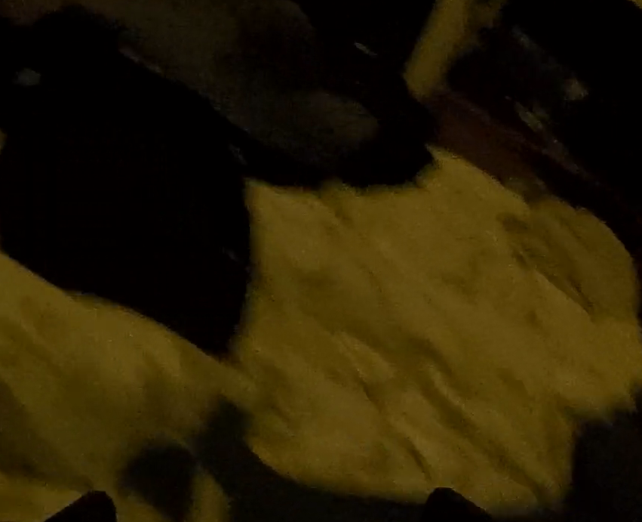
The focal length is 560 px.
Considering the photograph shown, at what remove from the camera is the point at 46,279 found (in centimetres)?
28.4

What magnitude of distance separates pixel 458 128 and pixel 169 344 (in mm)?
1770

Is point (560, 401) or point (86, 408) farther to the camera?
point (560, 401)

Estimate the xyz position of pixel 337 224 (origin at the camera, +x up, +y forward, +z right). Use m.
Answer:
(0.041, 0.631, 0.019)

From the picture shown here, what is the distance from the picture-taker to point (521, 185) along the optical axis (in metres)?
1.907

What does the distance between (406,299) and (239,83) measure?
1.112 feet

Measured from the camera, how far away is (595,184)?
1875 millimetres

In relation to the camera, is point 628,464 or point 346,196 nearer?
point 628,464

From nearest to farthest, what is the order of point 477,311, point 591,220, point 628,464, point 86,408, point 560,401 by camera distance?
point 86,408 → point 628,464 → point 560,401 → point 477,311 → point 591,220

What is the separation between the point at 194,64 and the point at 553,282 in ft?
2.098

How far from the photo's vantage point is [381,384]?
491 mm

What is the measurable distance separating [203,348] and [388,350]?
0.219 m

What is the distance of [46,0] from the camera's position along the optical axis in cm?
211.3

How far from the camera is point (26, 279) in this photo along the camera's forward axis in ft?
0.875

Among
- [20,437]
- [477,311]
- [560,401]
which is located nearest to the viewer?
[20,437]

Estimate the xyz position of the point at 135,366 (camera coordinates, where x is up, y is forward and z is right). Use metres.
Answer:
(-0.055, 0.287, -0.099)

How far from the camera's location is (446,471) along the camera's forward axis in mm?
430

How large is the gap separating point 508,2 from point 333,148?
1.459 metres

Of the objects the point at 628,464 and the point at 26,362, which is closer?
the point at 26,362

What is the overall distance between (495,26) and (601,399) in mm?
1621

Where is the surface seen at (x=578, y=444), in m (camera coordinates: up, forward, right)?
(-0.172, 0.502, 0.262)

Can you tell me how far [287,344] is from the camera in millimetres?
457

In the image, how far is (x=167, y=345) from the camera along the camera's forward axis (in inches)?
12.74
